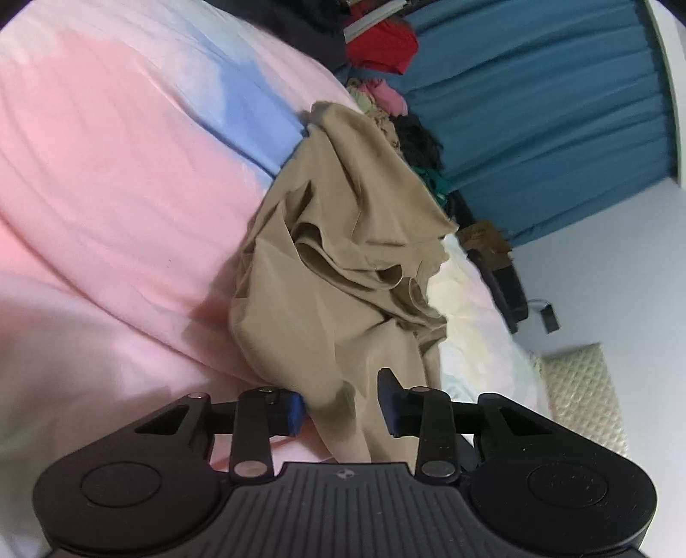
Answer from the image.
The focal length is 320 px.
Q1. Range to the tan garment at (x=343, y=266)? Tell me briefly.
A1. Estimated at 0.234 metres.

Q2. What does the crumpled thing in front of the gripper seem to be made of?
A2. It seems to be made of a soft, thin fabric.

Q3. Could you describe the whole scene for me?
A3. A black gripper reaches in from the bottom of the view, over a bed covered in soft pink, blue and white bedding. A crumpled piece of tan cloth lies in front of it, with a jumble of darker and colourful items further back. Behind the bed are a blue curtain and a pale wall.

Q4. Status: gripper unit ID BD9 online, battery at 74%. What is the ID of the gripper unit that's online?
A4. The gripper unit's ID is BD9.

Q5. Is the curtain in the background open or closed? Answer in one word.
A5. Closed

